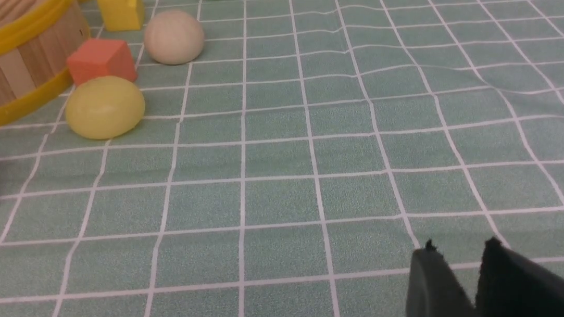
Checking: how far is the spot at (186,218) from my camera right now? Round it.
Depth: 29 cm.
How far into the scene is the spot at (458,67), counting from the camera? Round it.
Roughly 39 cm from the viewpoint.
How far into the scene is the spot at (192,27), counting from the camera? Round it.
Its depth is about 42 cm.
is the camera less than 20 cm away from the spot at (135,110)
No.
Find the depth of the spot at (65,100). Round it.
39 cm from the camera.
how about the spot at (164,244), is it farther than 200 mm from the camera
Yes.
